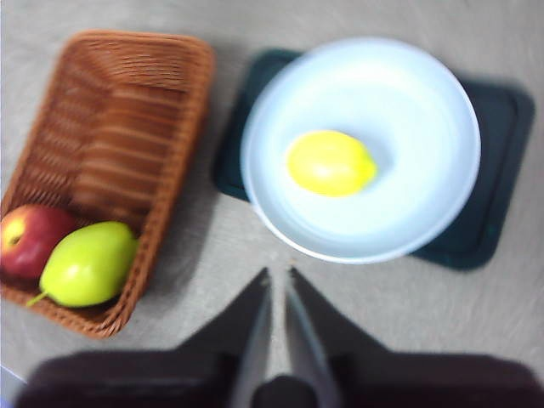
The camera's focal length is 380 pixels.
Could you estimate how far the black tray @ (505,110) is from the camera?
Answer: 33.1 cm, roughly.
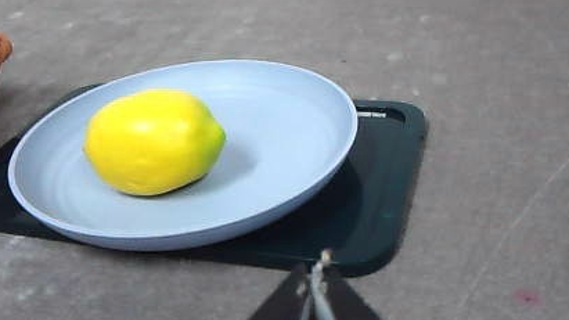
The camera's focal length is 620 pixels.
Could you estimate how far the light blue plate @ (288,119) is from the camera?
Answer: 40.9 cm, roughly.
